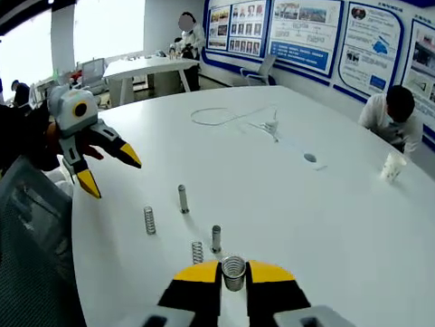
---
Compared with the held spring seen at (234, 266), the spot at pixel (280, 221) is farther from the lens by twenty-one centimetres.
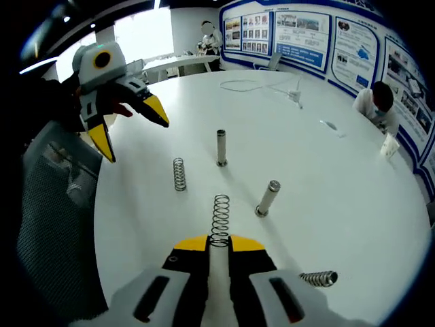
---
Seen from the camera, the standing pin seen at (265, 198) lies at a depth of fourteen centimetres.
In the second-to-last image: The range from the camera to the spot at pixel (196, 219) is thirty-two centimetres.
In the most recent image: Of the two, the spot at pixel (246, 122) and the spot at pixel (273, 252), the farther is the spot at pixel (246, 122).
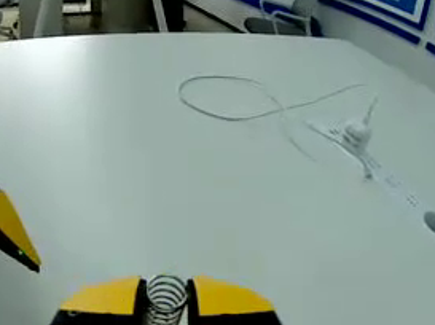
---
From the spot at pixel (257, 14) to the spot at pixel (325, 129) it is three hundred twenty centimetres.
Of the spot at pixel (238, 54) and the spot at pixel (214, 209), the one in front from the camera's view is the spot at pixel (214, 209).
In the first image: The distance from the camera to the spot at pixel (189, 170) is forty-three centimetres.
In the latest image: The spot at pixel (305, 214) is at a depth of thirty-four centimetres.
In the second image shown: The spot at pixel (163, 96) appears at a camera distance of forty-four centimetres.
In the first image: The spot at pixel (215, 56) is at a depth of three hundred ninety-seven centimetres.
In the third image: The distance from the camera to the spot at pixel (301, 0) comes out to two hundred forty-five centimetres.
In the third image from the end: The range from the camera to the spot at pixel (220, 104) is eighty centimetres.
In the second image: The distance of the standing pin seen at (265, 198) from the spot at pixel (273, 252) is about seven centimetres.
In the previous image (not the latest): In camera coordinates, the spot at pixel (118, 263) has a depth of twelve centimetres.
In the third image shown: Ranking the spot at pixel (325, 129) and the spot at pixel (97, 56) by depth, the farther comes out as the spot at pixel (97, 56).
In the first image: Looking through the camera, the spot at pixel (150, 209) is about thirty-three centimetres away.
